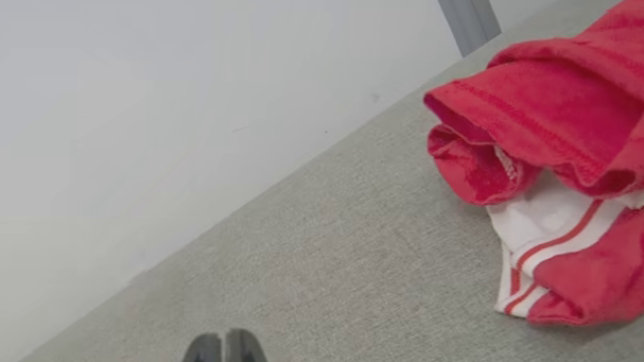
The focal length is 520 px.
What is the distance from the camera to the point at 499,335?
0.721 feet

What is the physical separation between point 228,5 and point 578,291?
486mm

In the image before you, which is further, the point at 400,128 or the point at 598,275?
the point at 400,128

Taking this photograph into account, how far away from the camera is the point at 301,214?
1.224 ft

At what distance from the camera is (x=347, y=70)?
641 millimetres

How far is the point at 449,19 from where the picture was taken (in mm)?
653

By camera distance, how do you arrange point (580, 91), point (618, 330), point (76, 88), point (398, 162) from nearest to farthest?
point (618, 330), point (580, 91), point (398, 162), point (76, 88)

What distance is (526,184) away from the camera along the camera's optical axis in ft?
0.823

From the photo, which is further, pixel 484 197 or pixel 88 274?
pixel 88 274

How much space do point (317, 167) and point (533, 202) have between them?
197 millimetres

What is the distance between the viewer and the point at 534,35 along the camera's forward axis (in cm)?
43.2

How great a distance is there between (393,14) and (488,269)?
1.446ft

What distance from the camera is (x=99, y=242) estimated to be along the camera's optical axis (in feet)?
2.042

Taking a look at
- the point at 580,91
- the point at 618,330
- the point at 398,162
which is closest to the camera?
the point at 618,330

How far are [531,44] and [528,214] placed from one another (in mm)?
79

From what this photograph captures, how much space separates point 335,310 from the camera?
27.3 cm

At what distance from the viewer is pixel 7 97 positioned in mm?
545

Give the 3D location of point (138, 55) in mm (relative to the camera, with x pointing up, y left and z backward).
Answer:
(139, 202, -574)

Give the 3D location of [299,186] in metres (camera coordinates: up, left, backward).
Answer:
(-0.005, 0.018, -0.412)

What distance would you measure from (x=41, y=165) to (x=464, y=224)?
49.8 centimetres

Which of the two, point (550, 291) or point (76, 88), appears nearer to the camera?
point (550, 291)

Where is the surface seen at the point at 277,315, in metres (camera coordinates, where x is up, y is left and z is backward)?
(-0.077, 0.025, -0.293)

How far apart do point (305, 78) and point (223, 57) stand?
9.7cm
